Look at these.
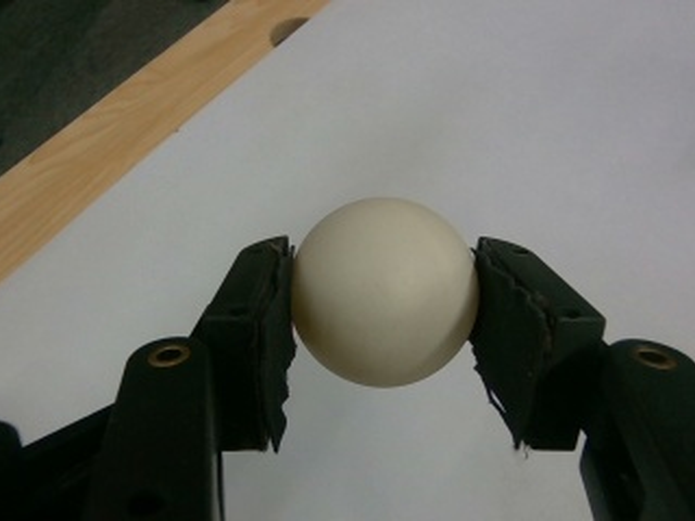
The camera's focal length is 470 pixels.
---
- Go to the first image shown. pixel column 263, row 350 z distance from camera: 7.7 cm.
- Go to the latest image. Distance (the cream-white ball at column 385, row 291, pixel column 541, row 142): 29.3 cm.
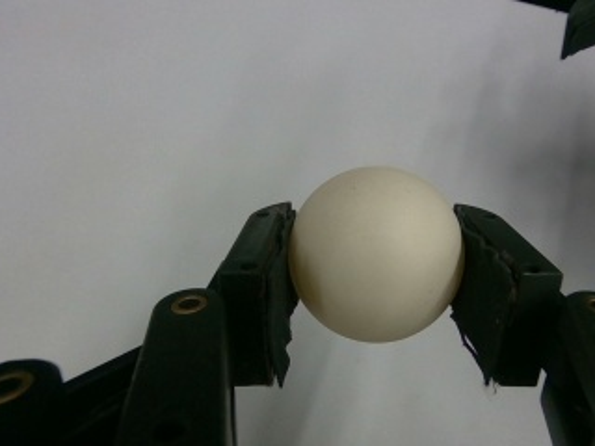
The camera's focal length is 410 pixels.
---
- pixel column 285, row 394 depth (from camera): 17.4 cm.
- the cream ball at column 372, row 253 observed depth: 7.0 cm.
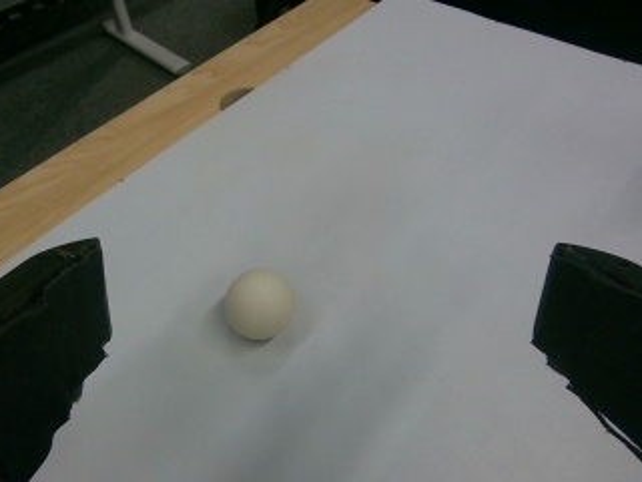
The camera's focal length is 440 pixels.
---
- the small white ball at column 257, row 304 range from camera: 23.5 cm.
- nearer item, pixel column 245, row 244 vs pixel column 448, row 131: Pixel column 245, row 244.
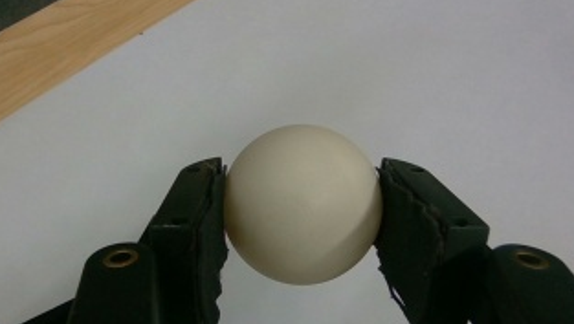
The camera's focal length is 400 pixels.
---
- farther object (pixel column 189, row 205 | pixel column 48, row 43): Pixel column 48, row 43.
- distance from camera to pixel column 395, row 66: 31.1 cm.
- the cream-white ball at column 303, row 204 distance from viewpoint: 8.8 cm.
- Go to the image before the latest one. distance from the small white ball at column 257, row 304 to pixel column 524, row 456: 15.6 cm.
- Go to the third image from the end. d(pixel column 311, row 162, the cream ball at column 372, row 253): 16.5 cm.
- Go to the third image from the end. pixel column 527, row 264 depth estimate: 6.4 cm.
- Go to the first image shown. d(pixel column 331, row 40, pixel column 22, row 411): 34.2 cm.
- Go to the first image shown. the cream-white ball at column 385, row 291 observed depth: 9.0 cm.
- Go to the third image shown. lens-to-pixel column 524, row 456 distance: 22.8 cm.
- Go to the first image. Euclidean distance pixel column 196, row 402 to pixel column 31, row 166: 38.9 cm.
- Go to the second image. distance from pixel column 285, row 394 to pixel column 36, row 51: 26.8 cm.
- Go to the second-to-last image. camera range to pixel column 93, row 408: 23.0 cm.
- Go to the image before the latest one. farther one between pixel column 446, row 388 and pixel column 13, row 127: Pixel column 13, row 127.
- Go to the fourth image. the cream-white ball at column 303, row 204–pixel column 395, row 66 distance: 25.0 cm.
